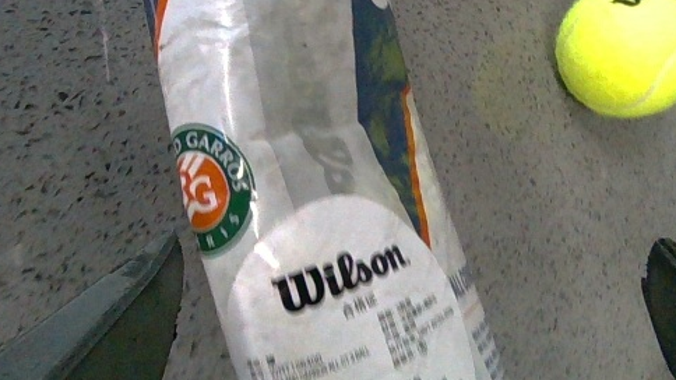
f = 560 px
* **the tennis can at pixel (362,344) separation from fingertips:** 1 inch.
